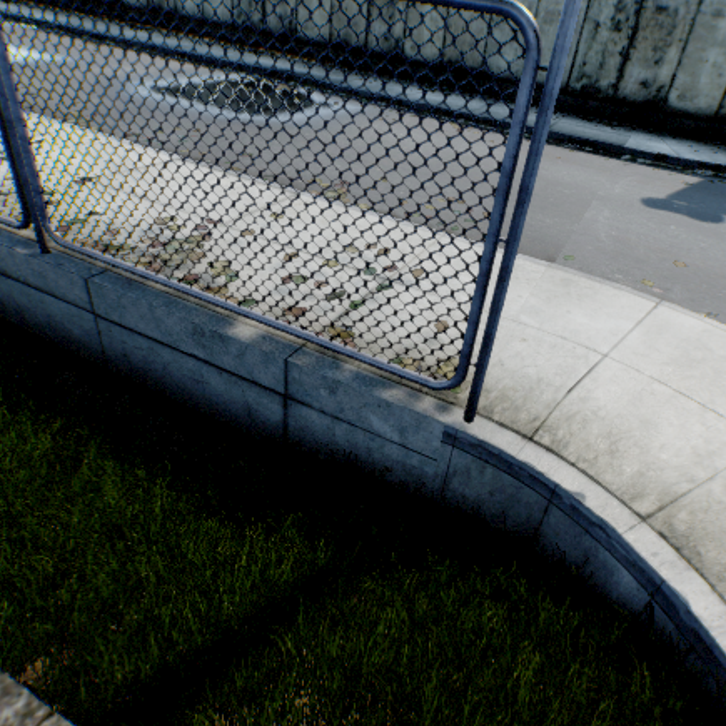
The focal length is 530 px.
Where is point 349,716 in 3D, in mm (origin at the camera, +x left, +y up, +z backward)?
(46, -1567, -2438)

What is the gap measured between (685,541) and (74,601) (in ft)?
10.2

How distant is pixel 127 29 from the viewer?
718 inches

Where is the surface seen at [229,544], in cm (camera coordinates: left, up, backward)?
(71, -98, -302)

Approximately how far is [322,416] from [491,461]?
1.22 meters

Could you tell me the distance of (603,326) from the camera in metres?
4.41

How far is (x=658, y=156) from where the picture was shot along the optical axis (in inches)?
423

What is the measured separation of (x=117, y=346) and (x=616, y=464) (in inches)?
154

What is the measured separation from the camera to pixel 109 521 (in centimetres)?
333

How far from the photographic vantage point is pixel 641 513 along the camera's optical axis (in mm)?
2776

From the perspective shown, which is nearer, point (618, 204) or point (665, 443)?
point (665, 443)

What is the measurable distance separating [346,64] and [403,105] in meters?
4.49

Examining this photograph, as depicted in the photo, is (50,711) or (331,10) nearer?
(50,711)

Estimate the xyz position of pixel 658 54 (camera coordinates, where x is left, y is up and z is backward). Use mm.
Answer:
(-7200, 7517, -12183)

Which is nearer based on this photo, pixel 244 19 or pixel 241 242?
pixel 241 242

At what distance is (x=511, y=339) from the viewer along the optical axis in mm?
4111

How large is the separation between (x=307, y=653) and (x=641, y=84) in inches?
588

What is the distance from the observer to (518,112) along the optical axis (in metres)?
2.28

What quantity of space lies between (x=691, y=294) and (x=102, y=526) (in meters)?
5.86

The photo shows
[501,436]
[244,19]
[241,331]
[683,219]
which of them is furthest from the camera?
[244,19]

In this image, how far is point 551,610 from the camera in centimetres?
260

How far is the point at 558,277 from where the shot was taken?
5134 mm

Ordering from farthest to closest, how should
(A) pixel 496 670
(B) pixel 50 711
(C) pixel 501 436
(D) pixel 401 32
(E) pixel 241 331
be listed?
(D) pixel 401 32
(E) pixel 241 331
(C) pixel 501 436
(A) pixel 496 670
(B) pixel 50 711
